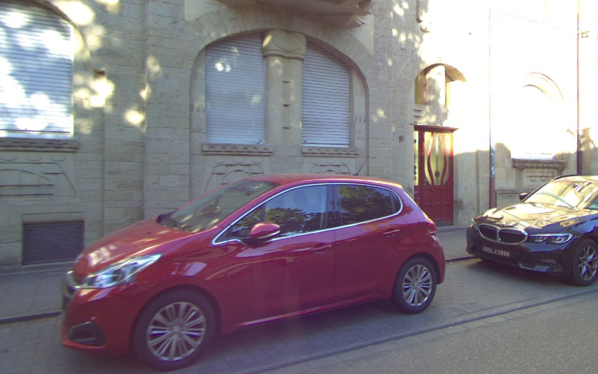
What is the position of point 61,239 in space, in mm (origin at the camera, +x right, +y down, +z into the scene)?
(-3448, 727, 6561)

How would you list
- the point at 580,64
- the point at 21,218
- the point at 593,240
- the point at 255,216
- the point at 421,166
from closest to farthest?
the point at 255,216 → the point at 593,240 → the point at 21,218 → the point at 421,166 → the point at 580,64

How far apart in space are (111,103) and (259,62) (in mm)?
2471

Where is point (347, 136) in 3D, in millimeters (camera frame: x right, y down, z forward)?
(985, -968, 8352)

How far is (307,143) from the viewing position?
7838 mm

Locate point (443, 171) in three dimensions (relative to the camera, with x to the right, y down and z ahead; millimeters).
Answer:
(3614, -370, 10341)

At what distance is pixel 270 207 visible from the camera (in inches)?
208

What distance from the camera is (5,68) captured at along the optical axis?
624 cm

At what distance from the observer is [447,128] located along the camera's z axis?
1019cm

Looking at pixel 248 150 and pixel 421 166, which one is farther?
pixel 421 166

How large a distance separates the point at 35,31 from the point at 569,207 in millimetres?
8245

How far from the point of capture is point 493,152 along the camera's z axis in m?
10.3

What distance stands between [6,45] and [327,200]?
5209 millimetres

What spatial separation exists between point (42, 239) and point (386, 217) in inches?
198

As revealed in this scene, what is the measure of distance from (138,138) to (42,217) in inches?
65.5

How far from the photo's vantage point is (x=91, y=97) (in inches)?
260

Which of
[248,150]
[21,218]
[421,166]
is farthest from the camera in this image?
[421,166]

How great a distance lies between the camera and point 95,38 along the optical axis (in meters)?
6.44

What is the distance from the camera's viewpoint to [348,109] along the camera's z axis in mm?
8267

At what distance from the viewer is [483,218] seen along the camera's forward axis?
632 centimetres

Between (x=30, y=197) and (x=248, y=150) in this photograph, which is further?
(x=248, y=150)

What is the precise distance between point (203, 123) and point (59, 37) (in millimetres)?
2348

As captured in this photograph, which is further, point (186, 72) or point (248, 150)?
point (248, 150)
